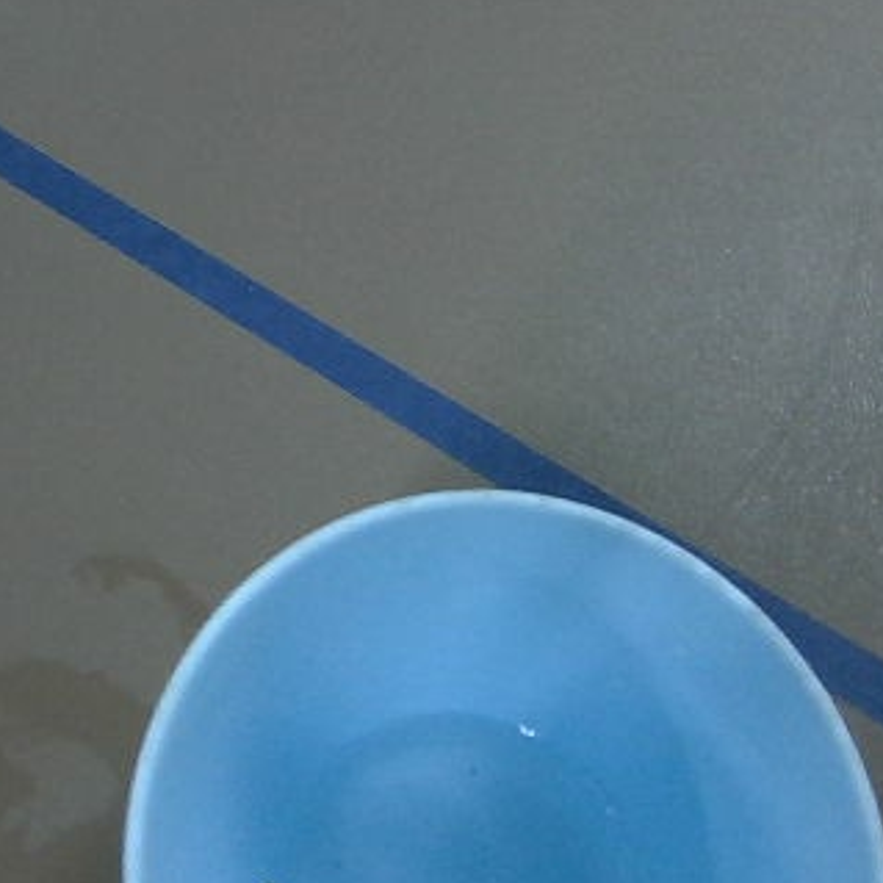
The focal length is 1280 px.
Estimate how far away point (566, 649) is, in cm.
17.8
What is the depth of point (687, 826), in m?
0.174
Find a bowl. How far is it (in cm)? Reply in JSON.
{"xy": [483, 751], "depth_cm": 20.6}
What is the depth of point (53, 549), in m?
0.234
